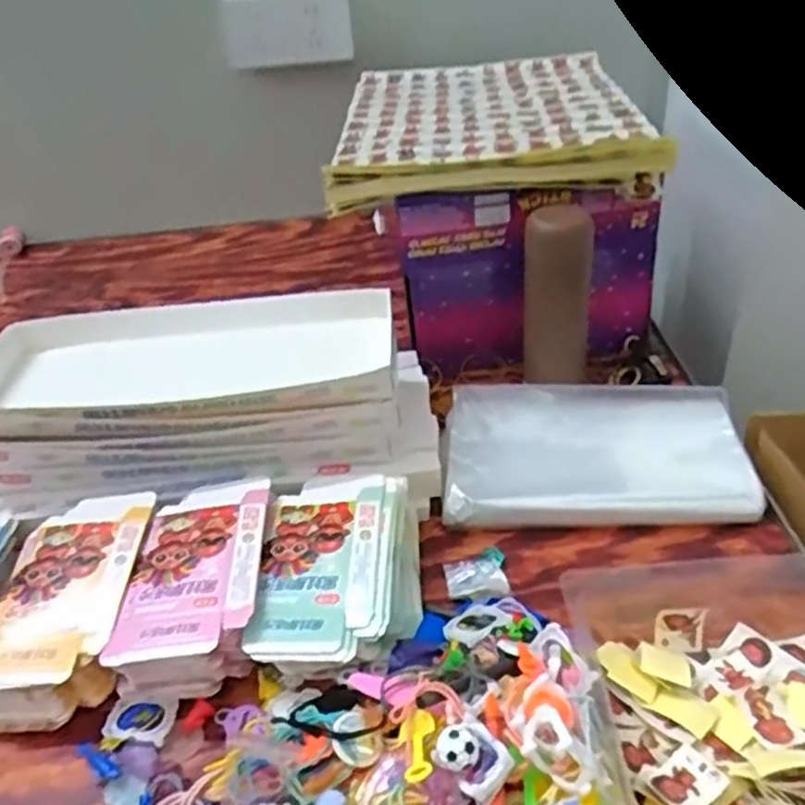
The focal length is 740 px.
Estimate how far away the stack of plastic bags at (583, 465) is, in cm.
64.5
